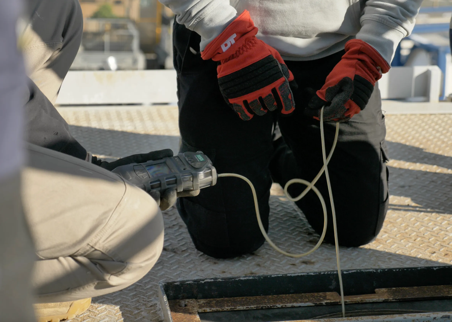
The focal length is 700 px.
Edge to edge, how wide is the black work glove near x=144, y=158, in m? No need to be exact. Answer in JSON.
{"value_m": 0.1}

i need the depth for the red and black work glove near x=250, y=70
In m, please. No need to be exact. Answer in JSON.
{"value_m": 1.5}

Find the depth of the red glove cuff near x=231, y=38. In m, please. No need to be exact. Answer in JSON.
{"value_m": 1.5}

